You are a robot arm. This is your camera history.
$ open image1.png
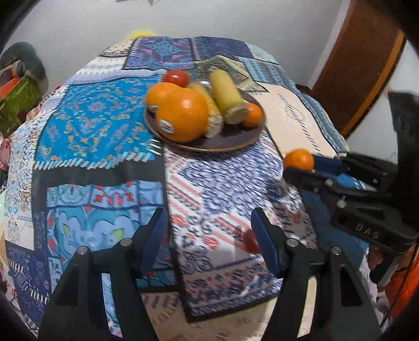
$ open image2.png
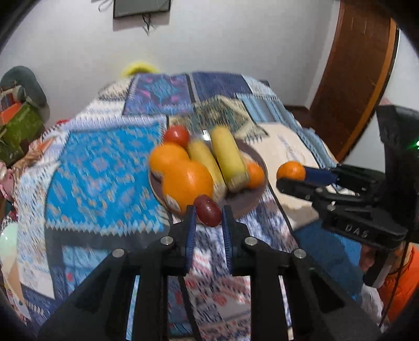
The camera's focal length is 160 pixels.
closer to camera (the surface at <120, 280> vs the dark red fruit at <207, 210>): surface at <120, 280>
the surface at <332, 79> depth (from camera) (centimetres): 129
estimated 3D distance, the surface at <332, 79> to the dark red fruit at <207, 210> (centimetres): 220
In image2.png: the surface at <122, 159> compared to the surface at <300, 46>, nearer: surface at <122, 159>
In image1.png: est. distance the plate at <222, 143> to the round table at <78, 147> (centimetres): 21
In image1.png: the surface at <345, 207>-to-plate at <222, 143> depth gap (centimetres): 13
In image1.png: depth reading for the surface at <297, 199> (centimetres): 19
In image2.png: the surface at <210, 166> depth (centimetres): 23
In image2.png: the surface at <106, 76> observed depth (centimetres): 88
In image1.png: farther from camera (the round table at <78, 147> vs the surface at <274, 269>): round table at <78, 147>
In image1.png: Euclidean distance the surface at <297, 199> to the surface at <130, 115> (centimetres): 27
